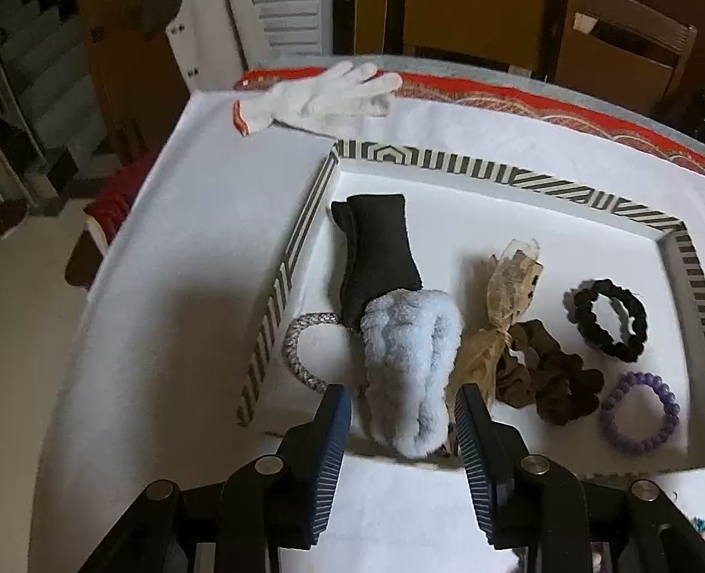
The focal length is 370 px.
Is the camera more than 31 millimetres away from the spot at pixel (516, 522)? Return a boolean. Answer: true
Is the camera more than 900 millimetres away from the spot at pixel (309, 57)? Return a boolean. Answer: false
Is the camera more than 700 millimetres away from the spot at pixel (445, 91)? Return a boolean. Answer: false
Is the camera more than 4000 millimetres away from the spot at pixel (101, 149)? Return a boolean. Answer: false
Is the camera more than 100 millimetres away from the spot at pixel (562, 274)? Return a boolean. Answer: true
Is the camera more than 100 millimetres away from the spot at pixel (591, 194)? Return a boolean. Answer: true
